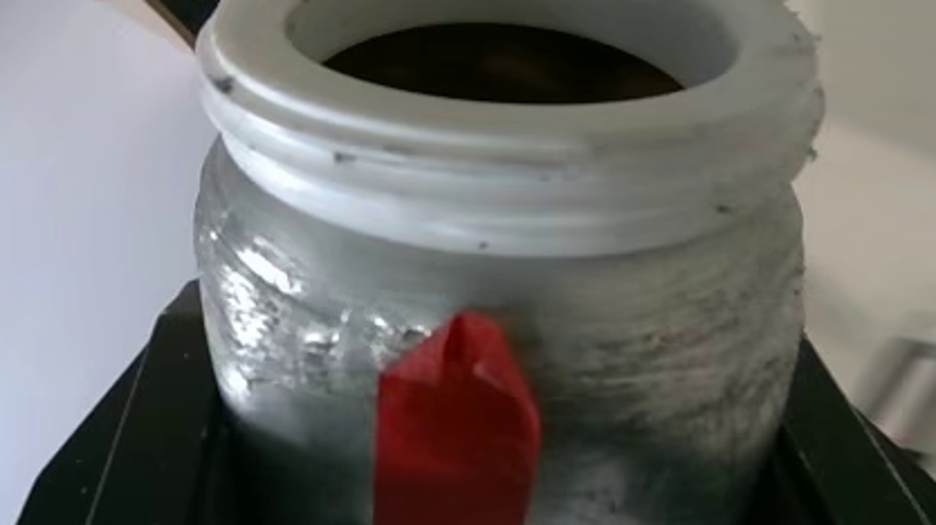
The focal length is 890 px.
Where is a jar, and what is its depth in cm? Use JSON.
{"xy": [627, 234], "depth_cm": 5.4}
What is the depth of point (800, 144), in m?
0.06
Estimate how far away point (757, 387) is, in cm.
6.1
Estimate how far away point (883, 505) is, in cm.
6.1
